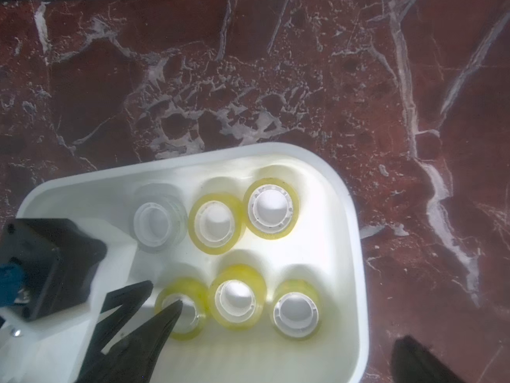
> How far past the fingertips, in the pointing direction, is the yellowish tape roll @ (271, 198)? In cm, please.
12.7
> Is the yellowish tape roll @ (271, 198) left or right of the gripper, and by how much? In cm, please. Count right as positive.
+0.2
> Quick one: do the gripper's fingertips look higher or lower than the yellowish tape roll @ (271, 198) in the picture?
lower
